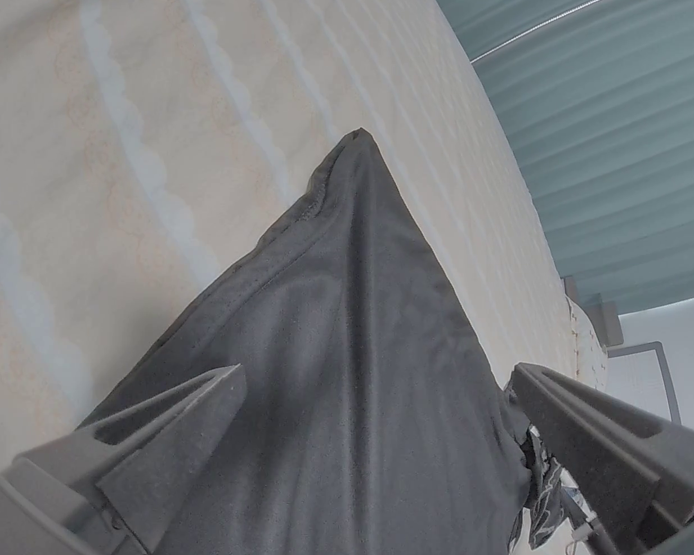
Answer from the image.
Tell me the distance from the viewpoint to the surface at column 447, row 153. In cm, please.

41.7cm

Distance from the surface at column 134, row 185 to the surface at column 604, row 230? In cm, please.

183.6cm

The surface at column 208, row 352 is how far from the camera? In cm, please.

13.1cm

